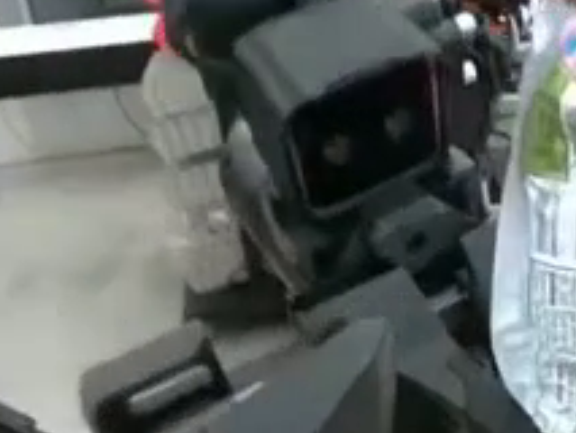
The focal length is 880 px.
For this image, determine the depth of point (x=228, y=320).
2.85m
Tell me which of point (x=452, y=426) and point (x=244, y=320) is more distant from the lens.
point (x=244, y=320)
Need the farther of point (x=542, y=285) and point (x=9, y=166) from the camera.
point (x=9, y=166)
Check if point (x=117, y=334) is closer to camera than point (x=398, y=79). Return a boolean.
false
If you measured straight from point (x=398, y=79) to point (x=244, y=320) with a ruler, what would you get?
2.65m
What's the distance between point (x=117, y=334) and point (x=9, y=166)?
2.29m
